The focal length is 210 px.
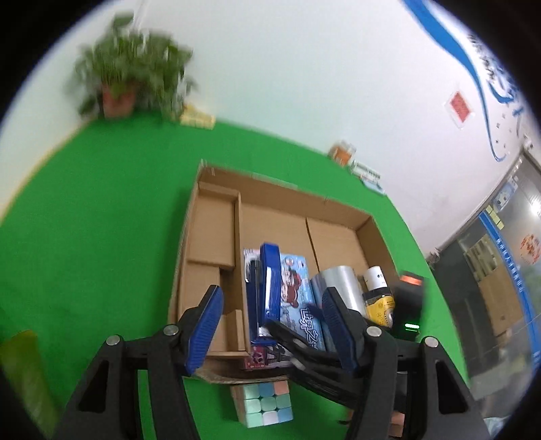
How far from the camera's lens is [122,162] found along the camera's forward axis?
398mm

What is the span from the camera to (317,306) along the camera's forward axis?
31.1cm

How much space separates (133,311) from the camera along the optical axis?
0.230 metres

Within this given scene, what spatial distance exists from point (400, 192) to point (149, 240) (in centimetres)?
136.4

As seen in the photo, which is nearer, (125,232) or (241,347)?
(241,347)

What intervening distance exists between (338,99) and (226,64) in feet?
1.516

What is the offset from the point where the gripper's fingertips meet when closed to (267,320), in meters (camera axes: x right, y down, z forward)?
(-0.004, 0.074, 0.113)

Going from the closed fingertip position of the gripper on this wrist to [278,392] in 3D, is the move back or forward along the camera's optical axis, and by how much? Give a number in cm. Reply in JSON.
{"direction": "forward", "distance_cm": 5.9}

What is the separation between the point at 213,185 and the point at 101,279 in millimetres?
271

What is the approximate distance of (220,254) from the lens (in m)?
0.296

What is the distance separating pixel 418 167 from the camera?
3.255 feet

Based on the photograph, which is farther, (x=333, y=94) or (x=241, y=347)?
(x=333, y=94)

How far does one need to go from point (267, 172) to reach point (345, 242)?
295 mm

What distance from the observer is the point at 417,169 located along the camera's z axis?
1010 mm

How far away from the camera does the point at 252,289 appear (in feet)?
0.911

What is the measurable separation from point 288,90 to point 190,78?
0.379 meters

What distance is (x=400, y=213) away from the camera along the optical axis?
51.19 inches

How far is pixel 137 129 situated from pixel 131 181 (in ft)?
0.915

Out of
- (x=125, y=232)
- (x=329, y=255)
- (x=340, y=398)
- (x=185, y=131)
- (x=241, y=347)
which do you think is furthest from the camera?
(x=185, y=131)

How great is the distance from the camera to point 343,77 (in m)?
0.622

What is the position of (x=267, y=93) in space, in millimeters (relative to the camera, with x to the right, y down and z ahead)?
(-11, -534, 672)

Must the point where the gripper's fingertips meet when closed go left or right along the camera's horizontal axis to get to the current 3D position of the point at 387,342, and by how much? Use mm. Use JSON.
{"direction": "right", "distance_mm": 46}

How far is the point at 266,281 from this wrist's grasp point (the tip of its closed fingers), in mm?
140

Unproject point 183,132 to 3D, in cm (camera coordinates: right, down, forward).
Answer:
(-28.2, -32.6, 57.8)

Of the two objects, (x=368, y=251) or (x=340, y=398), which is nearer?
(x=340, y=398)

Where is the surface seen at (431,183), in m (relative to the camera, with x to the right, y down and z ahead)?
(1.119, -0.344, 1.107)

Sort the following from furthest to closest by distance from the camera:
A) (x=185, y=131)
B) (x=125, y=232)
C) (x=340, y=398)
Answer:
(x=185, y=131) > (x=125, y=232) > (x=340, y=398)
